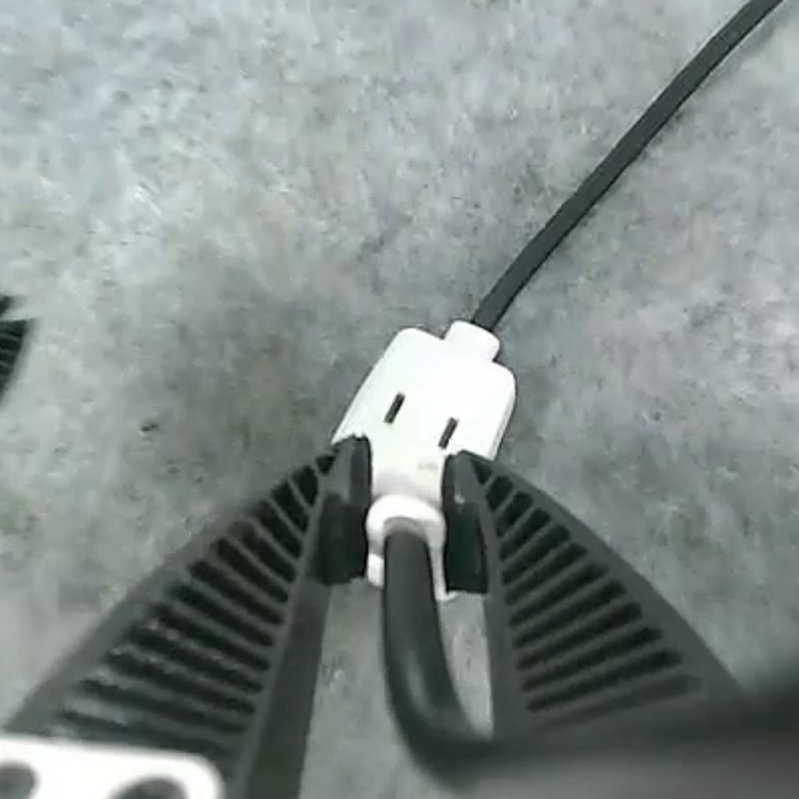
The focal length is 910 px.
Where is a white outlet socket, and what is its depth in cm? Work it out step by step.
Position in the image: (433, 389)
Edges: (371, 372), (492, 456)
Size in pixels = sqrt((492 - 371)**2 + (456 - 372)**2) = 147 px
True size ~ 3.0 cm
Distance from the camera = focal length * true size / size in pixels = 910 * 3.0 / 147 = 18.6 cm
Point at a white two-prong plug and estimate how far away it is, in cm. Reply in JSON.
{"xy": [409, 538], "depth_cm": 11.8}
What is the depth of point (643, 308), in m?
0.202
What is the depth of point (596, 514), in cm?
19.0
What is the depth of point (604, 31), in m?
0.226
